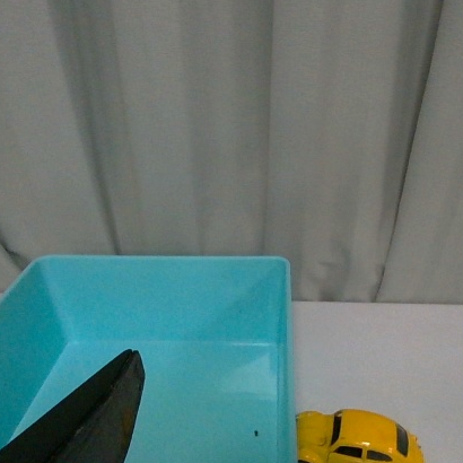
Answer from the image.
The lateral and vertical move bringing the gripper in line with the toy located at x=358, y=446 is 2.0 inches to the right and 8.5 inches down.
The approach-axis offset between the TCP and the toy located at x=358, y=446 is 5.5 inches.
